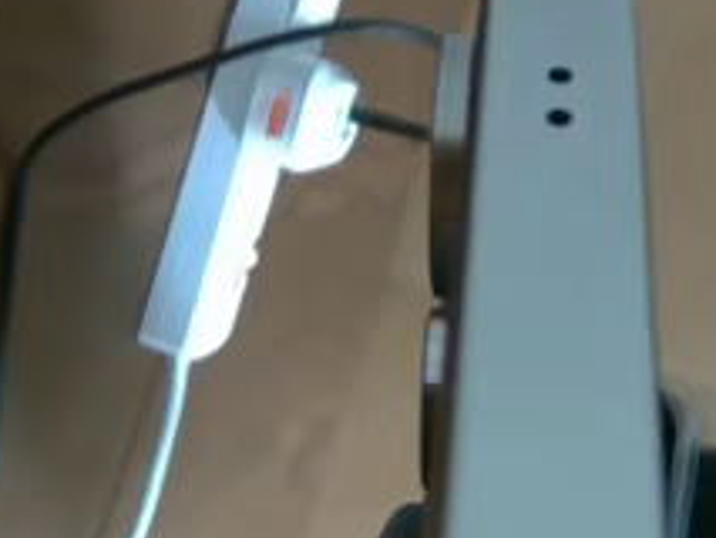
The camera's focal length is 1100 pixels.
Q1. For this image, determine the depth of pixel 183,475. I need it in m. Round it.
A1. 0.64 m, roughly.

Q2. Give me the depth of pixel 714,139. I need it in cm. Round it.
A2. The depth is 85 cm.

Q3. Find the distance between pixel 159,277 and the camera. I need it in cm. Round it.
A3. Approximately 52 cm.

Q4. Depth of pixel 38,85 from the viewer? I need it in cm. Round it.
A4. About 39 cm from the camera.

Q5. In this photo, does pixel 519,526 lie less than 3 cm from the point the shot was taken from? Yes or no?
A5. No

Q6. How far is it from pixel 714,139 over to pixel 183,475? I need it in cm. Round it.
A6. Looks like 49 cm.

